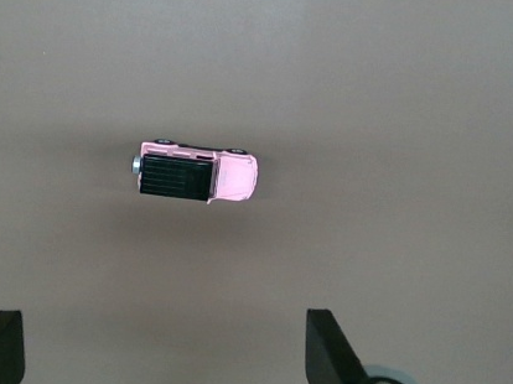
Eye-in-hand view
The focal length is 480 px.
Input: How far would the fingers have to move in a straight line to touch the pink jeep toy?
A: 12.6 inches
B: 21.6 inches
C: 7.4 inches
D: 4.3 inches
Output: A: 12.6 inches
